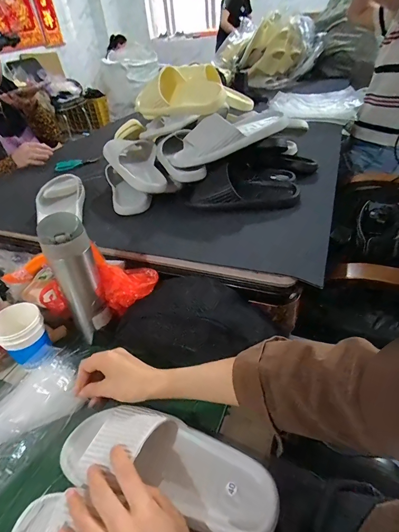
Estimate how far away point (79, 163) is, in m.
0.989
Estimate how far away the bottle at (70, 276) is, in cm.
49.3
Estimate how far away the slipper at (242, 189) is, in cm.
67.8
